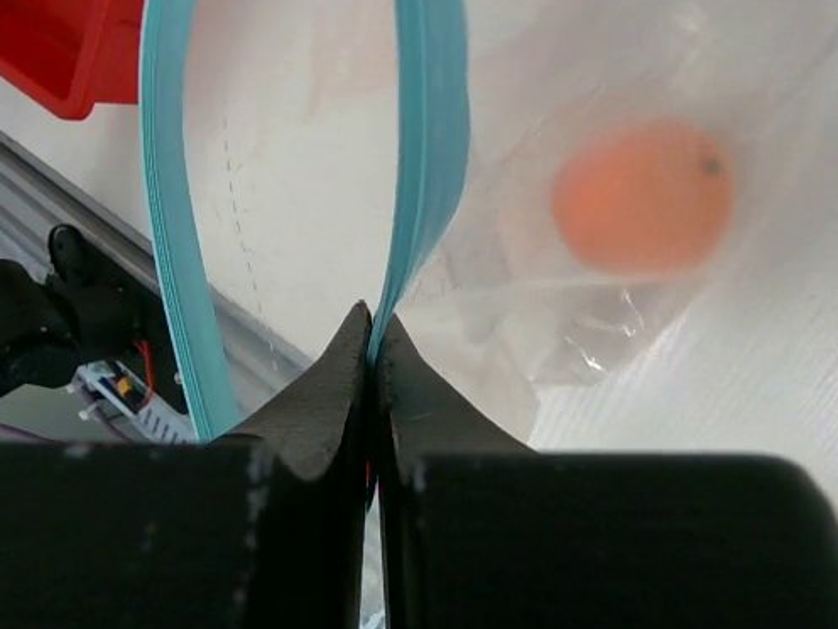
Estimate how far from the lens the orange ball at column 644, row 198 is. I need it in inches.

around 13.6 in

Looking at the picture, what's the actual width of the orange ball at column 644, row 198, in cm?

around 9.0 cm

